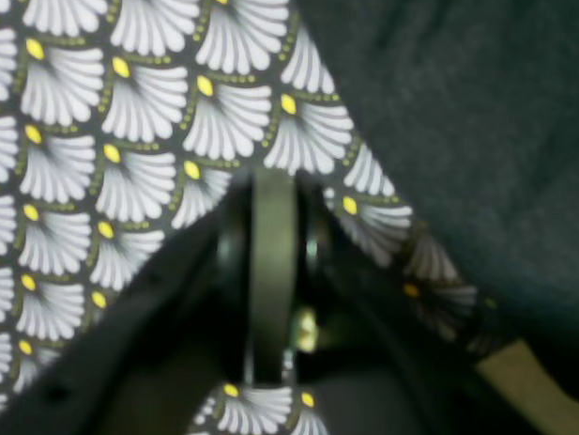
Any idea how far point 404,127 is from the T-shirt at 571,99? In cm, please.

Estimated: 4.3 cm.

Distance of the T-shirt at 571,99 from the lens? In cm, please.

Its depth is about 13.8 cm.

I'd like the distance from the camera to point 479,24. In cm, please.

Point 479,24 sits about 13.7 cm away.

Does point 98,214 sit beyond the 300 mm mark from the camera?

nope

